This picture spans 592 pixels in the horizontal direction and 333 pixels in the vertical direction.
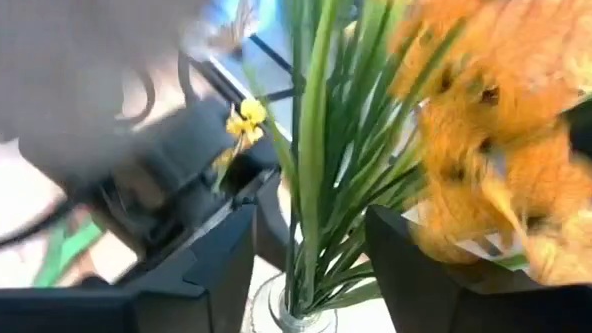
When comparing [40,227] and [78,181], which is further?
[40,227]

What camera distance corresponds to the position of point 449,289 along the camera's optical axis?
65 millimetres

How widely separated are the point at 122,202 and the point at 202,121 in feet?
0.214

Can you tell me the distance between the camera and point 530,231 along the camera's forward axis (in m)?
0.065

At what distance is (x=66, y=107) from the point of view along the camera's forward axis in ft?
0.521

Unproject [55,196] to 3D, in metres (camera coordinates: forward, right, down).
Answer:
(0.322, -0.247, 0.031)

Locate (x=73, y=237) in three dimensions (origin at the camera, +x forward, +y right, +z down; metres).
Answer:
(0.290, -0.205, 0.065)

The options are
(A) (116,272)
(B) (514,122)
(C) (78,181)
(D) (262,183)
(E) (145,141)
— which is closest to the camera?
(B) (514,122)

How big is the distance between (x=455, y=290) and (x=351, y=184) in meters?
0.048

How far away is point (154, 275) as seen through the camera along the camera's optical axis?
6.1 centimetres

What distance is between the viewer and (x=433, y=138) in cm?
7.2

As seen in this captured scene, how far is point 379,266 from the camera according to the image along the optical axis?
0.097 metres

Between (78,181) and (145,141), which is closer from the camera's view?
(145,141)

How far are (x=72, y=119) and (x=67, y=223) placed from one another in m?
0.186

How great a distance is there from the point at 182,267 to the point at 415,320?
56 millimetres

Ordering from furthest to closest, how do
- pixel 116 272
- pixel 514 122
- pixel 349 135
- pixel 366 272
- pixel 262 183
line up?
pixel 116 272 > pixel 262 183 > pixel 366 272 > pixel 349 135 > pixel 514 122

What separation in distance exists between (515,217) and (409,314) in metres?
0.034

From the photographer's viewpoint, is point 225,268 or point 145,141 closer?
point 225,268

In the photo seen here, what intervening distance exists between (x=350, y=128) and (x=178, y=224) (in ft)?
0.412

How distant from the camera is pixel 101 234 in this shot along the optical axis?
30.6cm

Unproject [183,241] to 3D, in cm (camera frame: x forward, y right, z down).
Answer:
(18.1, -6.3, 4.2)

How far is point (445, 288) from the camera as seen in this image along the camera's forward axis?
66 millimetres

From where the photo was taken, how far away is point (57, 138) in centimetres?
17.9
